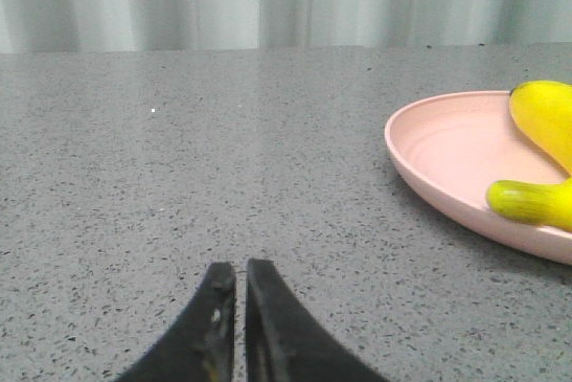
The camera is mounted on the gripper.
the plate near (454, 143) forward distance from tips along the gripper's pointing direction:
9 inches
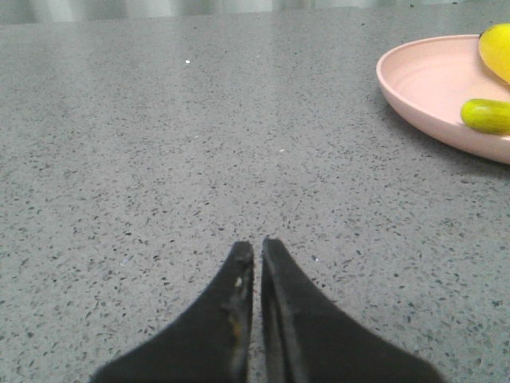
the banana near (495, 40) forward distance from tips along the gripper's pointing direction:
9 inches
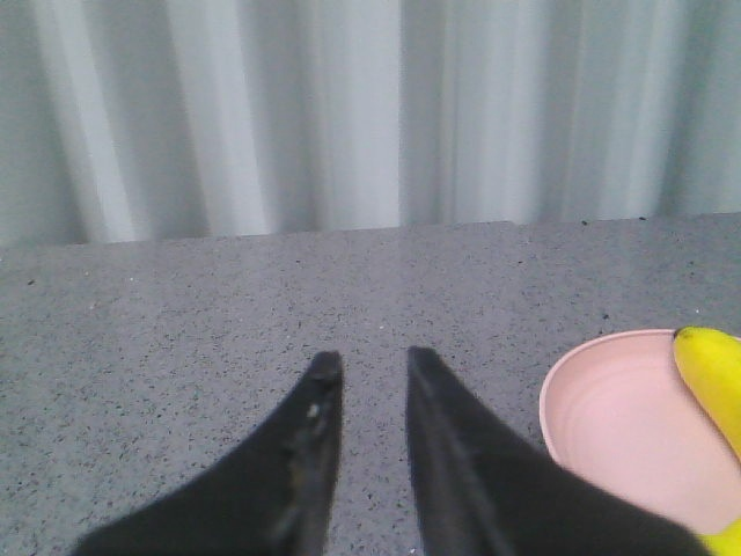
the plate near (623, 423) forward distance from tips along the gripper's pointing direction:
7 inches
